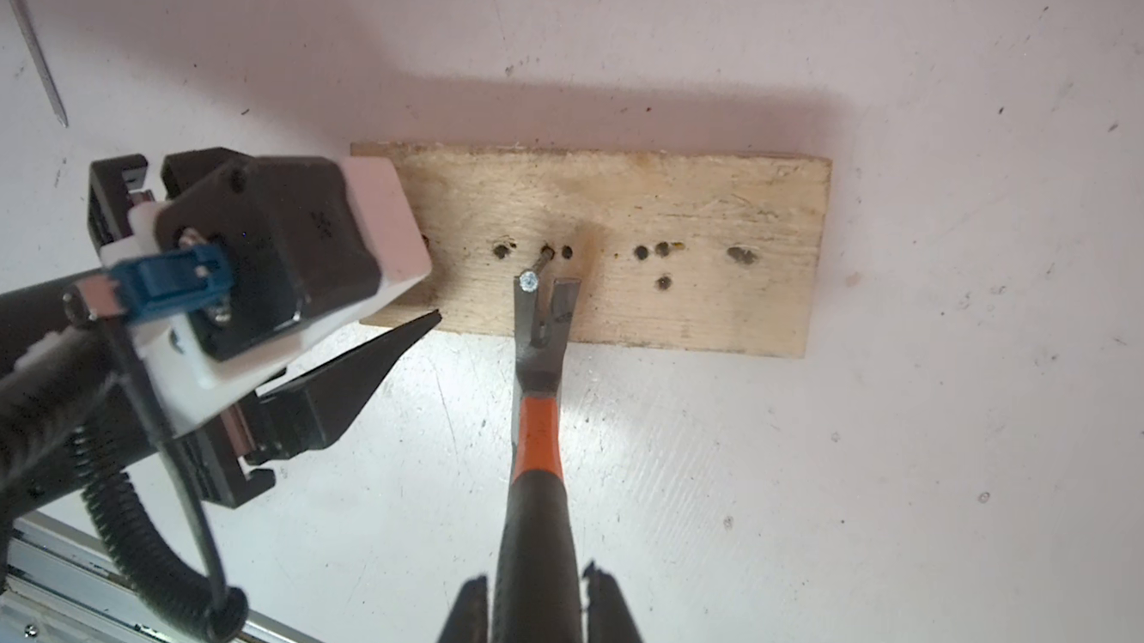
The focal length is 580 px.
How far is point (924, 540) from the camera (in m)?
0.299
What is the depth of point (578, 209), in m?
0.245
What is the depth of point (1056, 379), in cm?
27.2
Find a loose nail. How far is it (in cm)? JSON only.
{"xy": [36, 51], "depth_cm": 30.3}
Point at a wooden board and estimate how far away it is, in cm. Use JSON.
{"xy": [711, 293], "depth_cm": 24.6}
